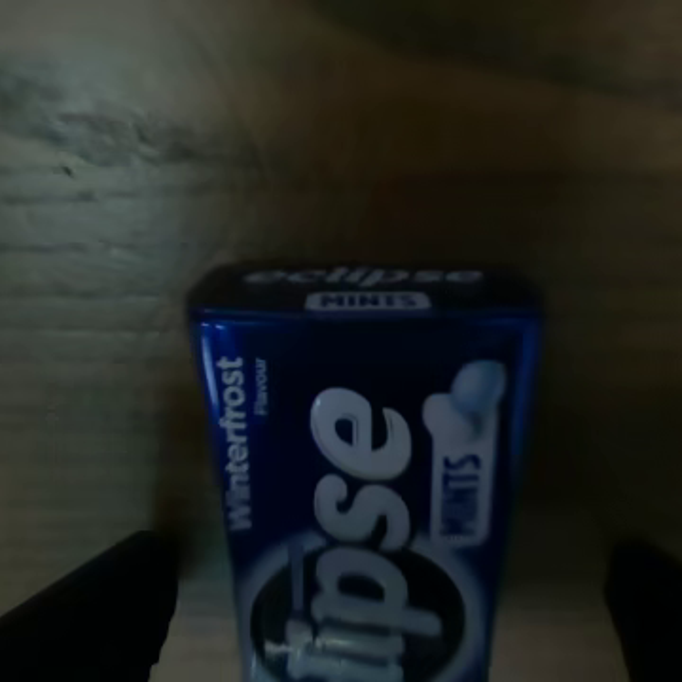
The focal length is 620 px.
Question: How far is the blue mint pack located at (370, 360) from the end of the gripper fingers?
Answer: 4.4 centimeters

